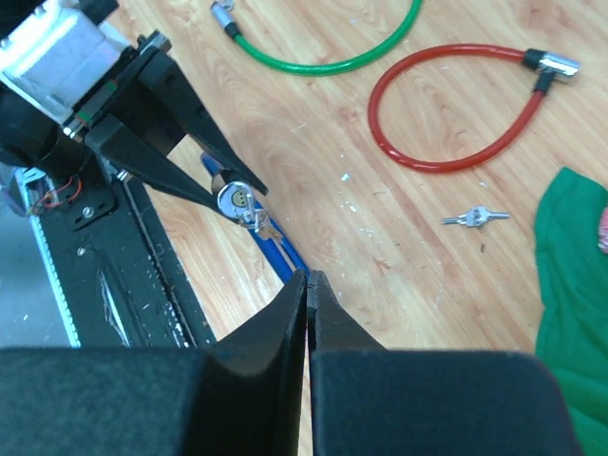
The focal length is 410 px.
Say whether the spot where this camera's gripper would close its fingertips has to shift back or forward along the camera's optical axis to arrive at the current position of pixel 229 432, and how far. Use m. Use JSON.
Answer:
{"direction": "back", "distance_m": 0.097}

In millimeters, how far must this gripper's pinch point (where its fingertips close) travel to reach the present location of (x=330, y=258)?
321

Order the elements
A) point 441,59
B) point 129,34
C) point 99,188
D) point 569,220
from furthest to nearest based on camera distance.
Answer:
1. point 129,34
2. point 99,188
3. point 441,59
4. point 569,220

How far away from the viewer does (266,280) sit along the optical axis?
477 mm

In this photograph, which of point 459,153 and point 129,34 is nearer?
point 459,153

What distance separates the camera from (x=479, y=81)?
0.493 meters

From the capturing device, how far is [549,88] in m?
0.465

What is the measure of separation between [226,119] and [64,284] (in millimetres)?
293

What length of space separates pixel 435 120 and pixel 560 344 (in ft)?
0.928

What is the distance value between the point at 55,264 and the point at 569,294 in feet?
1.972

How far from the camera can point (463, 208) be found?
453mm

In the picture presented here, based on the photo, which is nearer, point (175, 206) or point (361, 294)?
point (361, 294)

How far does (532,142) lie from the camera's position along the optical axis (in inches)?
18.03

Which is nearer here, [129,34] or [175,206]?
[175,206]

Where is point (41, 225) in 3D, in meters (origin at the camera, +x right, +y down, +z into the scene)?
(-0.347, -0.003, 0.559)

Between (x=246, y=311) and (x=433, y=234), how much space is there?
22.9 cm

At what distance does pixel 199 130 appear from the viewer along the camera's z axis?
272mm

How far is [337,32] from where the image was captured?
556 mm

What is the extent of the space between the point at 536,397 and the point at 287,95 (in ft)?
1.799

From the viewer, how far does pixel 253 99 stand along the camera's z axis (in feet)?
1.814

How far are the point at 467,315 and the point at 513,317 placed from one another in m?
0.046

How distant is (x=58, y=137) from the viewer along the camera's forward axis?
511mm

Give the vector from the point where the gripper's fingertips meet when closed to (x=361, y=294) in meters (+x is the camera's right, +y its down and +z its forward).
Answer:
(0.061, 0.055, 0.300)

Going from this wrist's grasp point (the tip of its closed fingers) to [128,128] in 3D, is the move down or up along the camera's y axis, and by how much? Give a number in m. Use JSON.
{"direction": "up", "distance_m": 0.075}

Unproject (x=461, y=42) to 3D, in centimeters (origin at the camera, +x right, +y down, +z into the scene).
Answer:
(20.4, -24.0, 51.3)

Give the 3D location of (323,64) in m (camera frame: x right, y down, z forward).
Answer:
(0.027, -0.220, 0.546)

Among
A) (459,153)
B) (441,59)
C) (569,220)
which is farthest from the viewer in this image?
(441,59)
